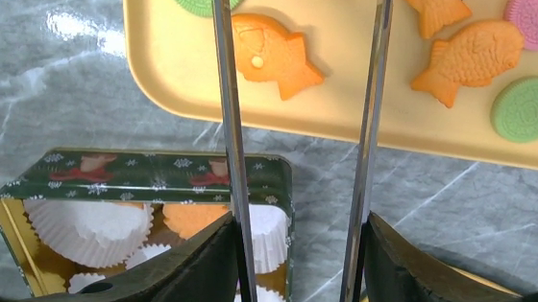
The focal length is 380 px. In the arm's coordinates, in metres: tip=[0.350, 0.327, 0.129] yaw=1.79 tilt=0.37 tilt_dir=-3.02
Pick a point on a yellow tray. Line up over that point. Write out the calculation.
Yellow tray: pixel (171, 45)
Spot straight below the gripper: (302, 122)
Offset right in the image ≈ -0.074 m
Offset up in the image ≈ 0.047 m
Image right, in the arm's axes = (cos(yaw), sin(yaw)) = (cos(1.79), sin(1.79)) = (-0.217, 0.976)
Image up, in the arm's axes = (-sin(yaw), cos(yaw)) = (-0.976, -0.217)
Move = offset right × image right + offset up × image up = -0.074 × (-0.217, 0.976) + 0.047 × (-0.976, -0.217) = (-0.030, -0.082) m
New position = tip + move = (0.350, 0.327) + (-0.030, -0.082) = (0.320, 0.245) m
Distance to move = √((-0.030)² + (-0.082)²) = 0.087 m
Lined up to begin with (within 0.02 m)? 0.087 ≥ 0.02, so no
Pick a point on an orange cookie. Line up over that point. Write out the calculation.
Orange cookie: pixel (485, 48)
Spot straight below the gripper: (302, 122)
Offset right in the image ≈ 0.103 m
Offset up in the image ≈ 0.047 m
Image right, in the arm's axes = (cos(yaw), sin(yaw)) = (cos(1.79), sin(1.79)) = (-0.217, 0.976)
Image up, in the arm's axes = (-sin(yaw), cos(yaw)) = (-0.976, -0.217)
Move = offset right × image right + offset up × image up = 0.103 × (-0.217, 0.976) + 0.047 × (-0.976, -0.217) = (-0.068, 0.090) m
New position = tip + move = (0.350, 0.327) + (-0.068, 0.090) = (0.282, 0.417) m
Distance to move = √((-0.068)² + 0.090²) = 0.113 m
Lined up to begin with (within 0.02 m)? 0.113 ≥ 0.02, so no
